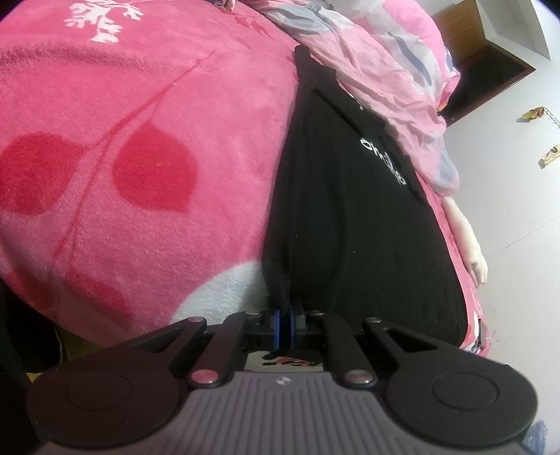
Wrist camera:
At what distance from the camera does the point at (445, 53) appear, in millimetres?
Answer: Approx. 715 mm.
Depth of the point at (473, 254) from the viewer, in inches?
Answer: Approx. 26.1 in.
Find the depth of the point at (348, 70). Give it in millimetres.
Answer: Approx. 543 mm.
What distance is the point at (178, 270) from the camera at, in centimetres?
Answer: Approx. 12.2 cm.
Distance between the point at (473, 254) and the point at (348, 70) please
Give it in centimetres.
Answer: Approx. 65.4 cm.
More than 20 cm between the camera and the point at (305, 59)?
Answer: Yes.
